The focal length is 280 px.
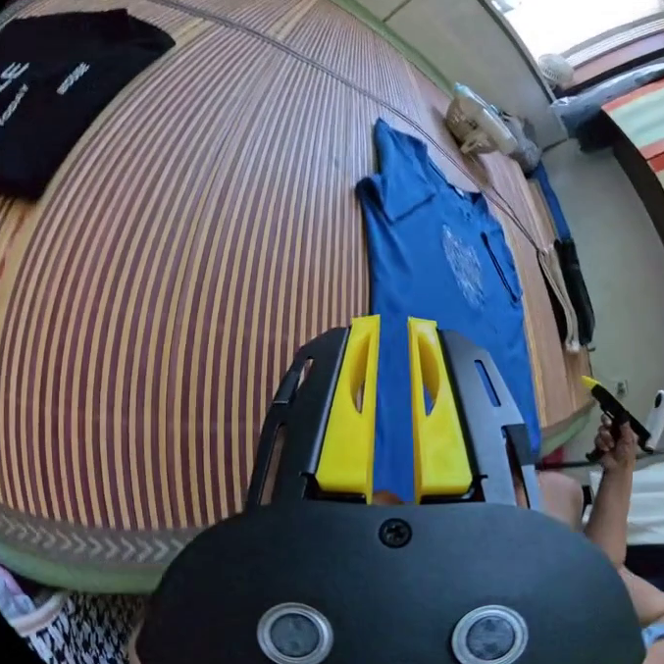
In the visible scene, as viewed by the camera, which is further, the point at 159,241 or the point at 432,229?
the point at 432,229

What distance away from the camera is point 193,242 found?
293mm

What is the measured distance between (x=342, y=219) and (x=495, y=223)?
73.2cm

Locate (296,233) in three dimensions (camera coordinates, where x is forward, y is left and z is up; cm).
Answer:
(37.4, 5.2, 13.6)

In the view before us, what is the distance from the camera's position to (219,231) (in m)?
0.312

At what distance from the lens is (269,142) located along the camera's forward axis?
383mm

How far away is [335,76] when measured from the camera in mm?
553

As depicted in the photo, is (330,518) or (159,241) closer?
(330,518)

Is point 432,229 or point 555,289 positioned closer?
point 432,229

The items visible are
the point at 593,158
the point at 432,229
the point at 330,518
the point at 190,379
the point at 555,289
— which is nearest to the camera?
the point at 330,518

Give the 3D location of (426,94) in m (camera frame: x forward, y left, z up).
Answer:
(0.973, -0.395, 1.147)

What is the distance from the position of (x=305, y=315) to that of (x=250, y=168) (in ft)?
0.756

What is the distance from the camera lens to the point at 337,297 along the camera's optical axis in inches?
15.14

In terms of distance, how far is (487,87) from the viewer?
137.3 centimetres

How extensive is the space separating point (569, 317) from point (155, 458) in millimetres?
1538

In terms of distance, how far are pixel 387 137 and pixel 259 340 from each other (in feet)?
1.795

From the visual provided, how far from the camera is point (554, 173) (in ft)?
5.690

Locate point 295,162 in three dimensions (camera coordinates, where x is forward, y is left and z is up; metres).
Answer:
(0.403, 0.069, 0.274)

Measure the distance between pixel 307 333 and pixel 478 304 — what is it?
479 mm

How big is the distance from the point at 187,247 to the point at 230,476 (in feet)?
0.811

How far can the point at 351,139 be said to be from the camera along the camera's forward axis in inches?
19.67

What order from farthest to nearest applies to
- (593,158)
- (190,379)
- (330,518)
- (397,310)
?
(593,158)
(397,310)
(190,379)
(330,518)

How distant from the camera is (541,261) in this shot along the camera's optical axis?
1114 millimetres
